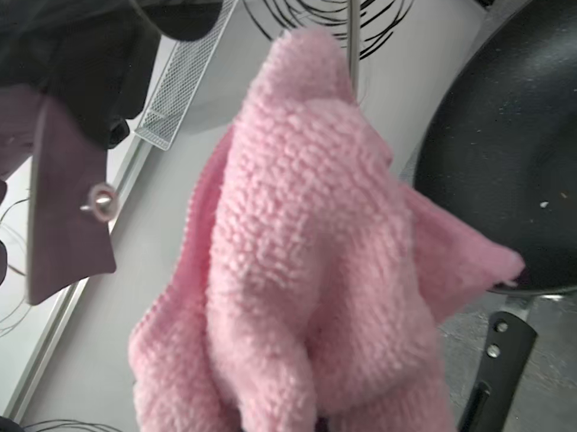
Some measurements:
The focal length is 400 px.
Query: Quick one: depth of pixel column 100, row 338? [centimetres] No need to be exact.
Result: 68
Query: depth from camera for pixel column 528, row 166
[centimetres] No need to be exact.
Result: 43
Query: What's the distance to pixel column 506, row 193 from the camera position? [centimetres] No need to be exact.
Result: 44
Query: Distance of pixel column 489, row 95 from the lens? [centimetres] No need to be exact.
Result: 46
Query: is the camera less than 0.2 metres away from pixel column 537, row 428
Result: No.
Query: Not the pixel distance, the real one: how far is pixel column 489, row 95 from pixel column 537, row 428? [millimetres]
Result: 323
